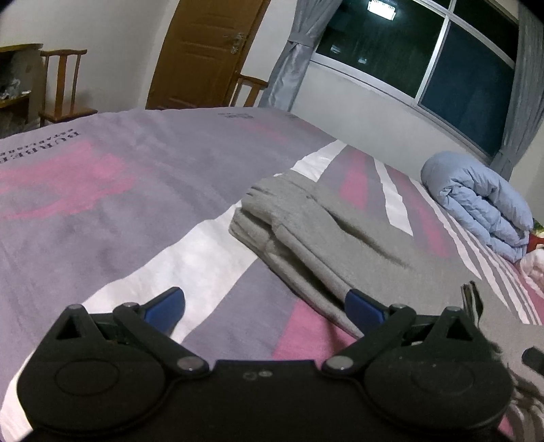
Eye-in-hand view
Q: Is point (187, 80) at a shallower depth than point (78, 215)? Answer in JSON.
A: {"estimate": false}
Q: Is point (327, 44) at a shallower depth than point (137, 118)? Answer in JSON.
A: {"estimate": false}
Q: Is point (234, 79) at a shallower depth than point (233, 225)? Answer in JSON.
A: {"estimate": false}
